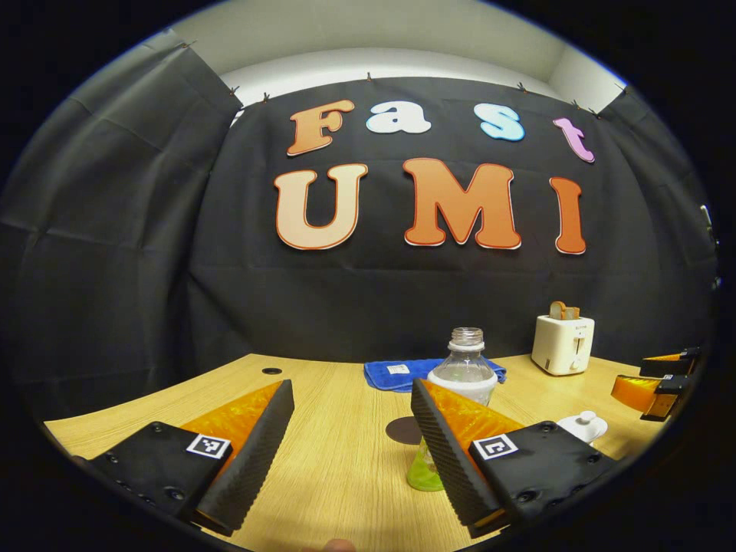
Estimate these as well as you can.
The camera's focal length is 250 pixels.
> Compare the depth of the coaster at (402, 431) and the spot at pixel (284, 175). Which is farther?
The spot at pixel (284, 175).
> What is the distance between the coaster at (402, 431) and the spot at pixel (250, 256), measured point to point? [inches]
28.2 inches.
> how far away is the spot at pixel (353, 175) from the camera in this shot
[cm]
73.4 centimeters.
